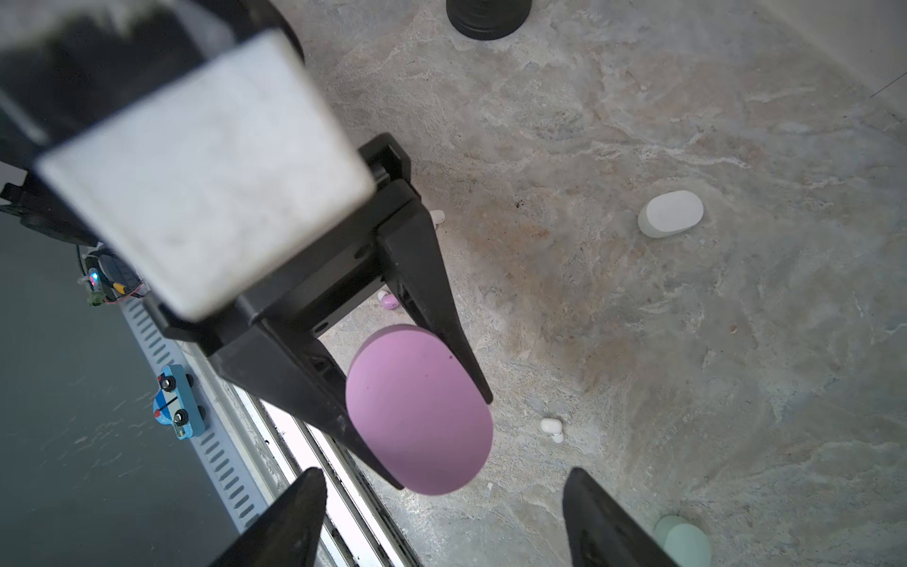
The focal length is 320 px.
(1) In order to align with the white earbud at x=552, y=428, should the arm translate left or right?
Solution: Right
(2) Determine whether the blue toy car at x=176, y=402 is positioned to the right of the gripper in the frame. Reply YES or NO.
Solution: NO
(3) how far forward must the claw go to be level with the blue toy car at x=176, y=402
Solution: 8.0 in
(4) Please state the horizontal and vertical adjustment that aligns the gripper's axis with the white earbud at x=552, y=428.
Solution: 4.5 in to the right; 6.6 in down
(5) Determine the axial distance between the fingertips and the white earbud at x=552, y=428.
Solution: 6.9 in
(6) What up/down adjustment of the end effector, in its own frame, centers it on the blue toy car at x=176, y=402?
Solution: 6.4 in down
